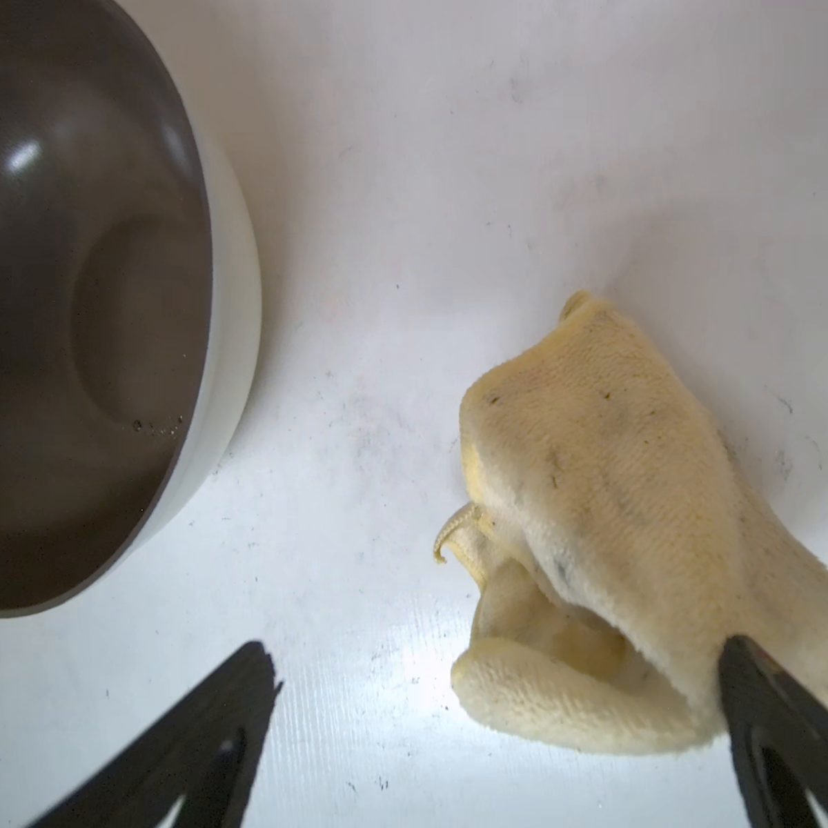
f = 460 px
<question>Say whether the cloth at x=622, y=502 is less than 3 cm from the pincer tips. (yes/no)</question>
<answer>no</answer>
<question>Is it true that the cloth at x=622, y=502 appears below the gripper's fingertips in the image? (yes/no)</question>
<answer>No.</answer>
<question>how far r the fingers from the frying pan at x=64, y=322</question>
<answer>37.7 cm from the fingertips.</answer>
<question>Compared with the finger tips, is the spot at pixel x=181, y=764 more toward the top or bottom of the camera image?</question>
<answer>The spot at pixel x=181, y=764 is nearer the bottom of the camera image than the finger tips.</answer>
